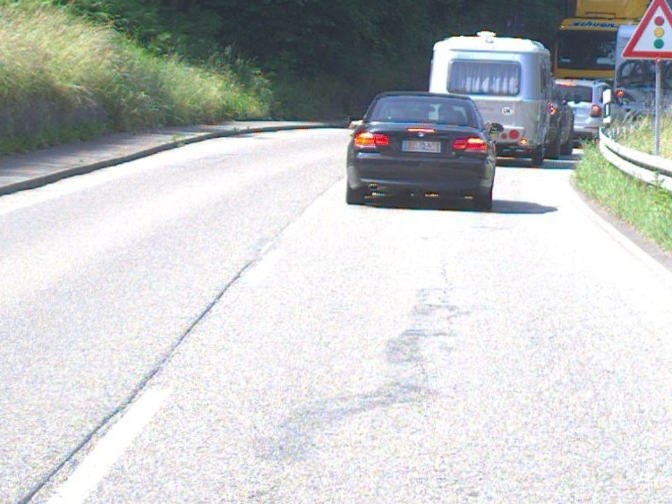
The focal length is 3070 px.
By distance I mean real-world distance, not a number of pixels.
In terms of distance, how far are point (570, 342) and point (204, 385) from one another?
331 cm

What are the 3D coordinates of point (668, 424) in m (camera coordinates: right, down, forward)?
(1.48, 0.76, 13.59)

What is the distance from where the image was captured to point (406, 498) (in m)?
11.1

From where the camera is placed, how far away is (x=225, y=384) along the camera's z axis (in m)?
15.0

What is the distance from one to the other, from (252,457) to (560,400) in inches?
107

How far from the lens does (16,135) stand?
150 ft

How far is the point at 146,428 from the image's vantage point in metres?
13.2

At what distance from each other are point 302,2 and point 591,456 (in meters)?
61.5

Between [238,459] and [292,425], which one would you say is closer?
[238,459]

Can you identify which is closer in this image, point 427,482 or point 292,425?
point 427,482

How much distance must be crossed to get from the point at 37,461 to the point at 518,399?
3.25 metres

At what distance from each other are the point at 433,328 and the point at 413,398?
395 cm

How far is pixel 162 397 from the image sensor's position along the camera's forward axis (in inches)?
567

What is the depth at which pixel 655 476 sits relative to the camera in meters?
11.8

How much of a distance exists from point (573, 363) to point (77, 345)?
109 inches

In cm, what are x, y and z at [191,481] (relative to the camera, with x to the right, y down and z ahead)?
(-54, 85, 1149)

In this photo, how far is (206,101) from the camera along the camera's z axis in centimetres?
6424

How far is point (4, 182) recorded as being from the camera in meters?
36.5

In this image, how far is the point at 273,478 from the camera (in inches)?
456

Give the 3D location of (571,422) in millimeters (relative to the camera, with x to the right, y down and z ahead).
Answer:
(1056, 756, 13756)
